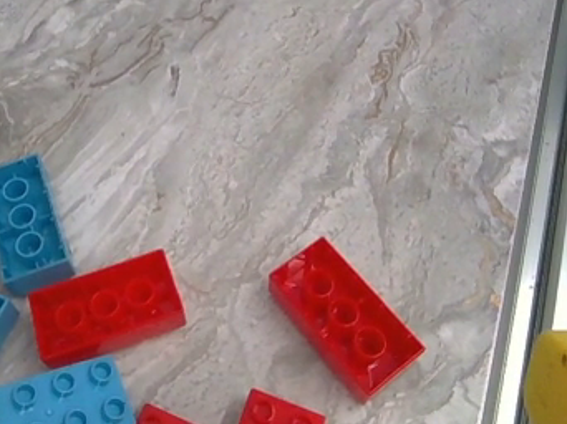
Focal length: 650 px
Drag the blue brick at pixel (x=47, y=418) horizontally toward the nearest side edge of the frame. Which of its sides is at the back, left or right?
right

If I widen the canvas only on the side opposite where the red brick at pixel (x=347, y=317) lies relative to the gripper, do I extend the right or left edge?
left

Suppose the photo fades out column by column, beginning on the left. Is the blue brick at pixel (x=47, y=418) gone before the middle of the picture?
yes

